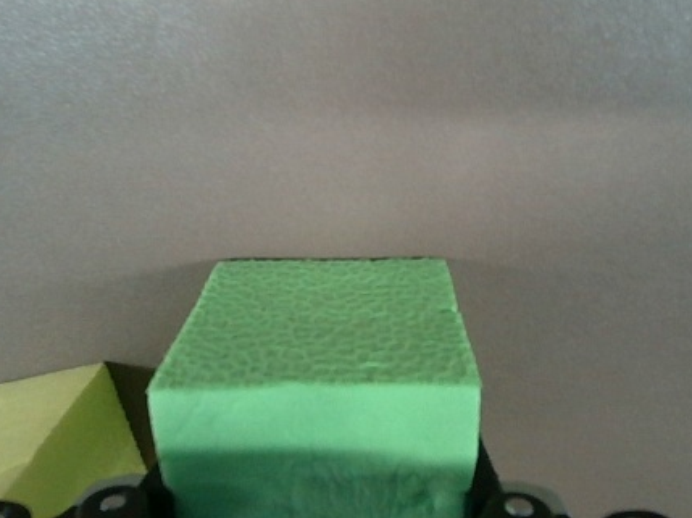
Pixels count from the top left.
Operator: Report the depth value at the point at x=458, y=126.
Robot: 15.4 cm.
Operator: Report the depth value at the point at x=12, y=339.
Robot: 18.1 cm.
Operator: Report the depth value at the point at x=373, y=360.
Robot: 11.9 cm.
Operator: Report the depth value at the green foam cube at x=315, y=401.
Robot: 11.3 cm.
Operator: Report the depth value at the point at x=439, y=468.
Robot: 11.7 cm.
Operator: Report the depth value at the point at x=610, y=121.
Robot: 15.2 cm.
